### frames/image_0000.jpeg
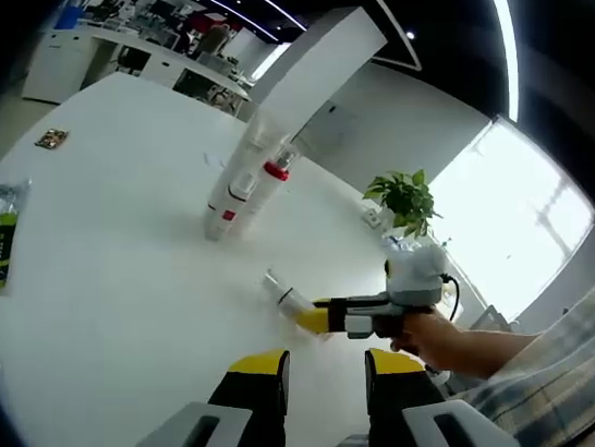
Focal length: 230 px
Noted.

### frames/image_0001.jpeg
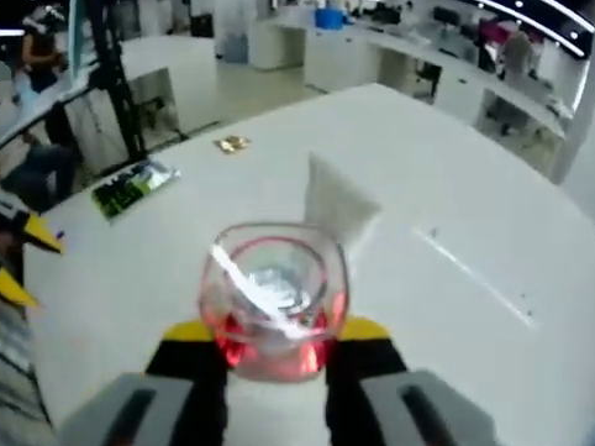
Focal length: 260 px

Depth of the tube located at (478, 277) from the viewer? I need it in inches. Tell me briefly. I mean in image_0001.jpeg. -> About 12.2 inches from the camera.
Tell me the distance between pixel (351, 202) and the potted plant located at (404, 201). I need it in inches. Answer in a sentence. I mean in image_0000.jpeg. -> I'd say 11.7 inches.
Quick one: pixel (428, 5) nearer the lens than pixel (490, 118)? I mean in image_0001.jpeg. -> No
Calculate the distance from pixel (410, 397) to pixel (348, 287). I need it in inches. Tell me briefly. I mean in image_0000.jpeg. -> 17.1 inches
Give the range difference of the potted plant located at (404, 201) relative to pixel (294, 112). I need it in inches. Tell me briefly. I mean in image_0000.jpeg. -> Approximately -63.6 inches.
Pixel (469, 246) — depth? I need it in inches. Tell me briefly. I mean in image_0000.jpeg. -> 71.4 inches or so.
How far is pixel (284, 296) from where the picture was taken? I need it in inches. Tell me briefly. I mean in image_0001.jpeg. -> About 2.6 inches from the camera.
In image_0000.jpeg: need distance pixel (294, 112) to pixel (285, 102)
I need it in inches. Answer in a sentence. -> The distance is about 7.2 inches.
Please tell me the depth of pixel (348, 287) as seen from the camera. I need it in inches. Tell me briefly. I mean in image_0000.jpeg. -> Looks like 18.6 inches.
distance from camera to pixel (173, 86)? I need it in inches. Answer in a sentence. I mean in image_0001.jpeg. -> Its depth is about 59.3 inches.
